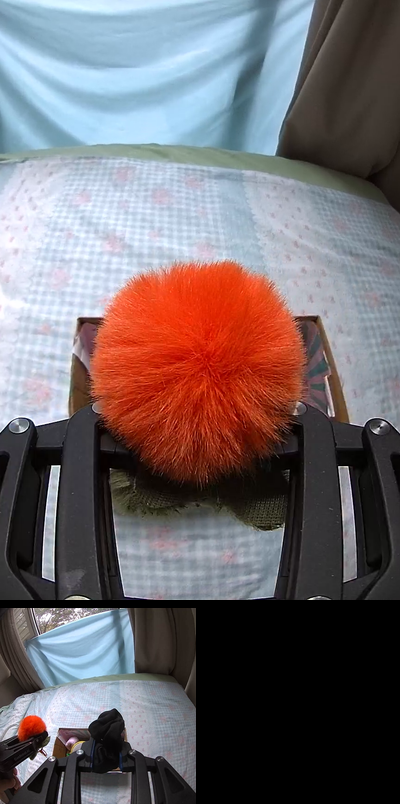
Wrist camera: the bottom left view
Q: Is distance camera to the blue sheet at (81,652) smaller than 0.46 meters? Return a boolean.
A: False
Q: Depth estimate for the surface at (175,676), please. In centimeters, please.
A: 61.7 centimeters
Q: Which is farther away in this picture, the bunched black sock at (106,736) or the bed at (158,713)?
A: The bed
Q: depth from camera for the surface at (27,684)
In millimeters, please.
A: 1005 millimeters
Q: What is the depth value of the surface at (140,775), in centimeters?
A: 4.4 centimeters
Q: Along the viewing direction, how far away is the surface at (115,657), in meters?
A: 0.867 meters
